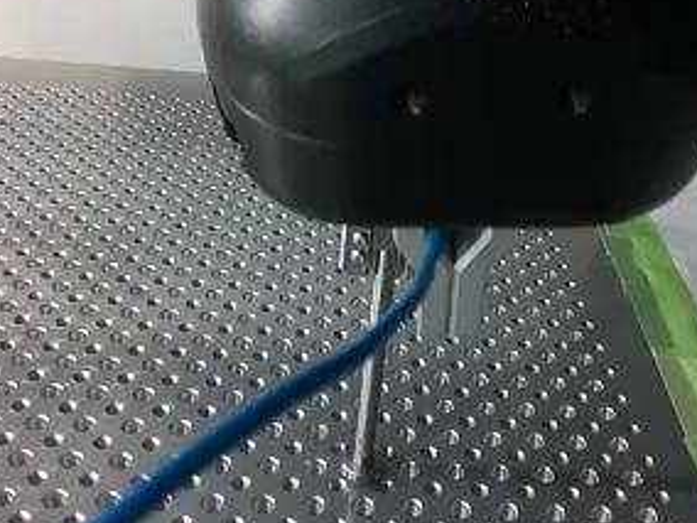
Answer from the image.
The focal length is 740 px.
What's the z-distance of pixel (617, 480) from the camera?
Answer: 32.0 centimetres
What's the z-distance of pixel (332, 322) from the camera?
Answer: 40.0 centimetres
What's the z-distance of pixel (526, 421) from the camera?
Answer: 34.7 centimetres
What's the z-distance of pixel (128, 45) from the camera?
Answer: 113.7 centimetres
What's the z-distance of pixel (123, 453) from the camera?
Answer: 31.9 centimetres
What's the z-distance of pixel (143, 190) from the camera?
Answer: 50.8 centimetres
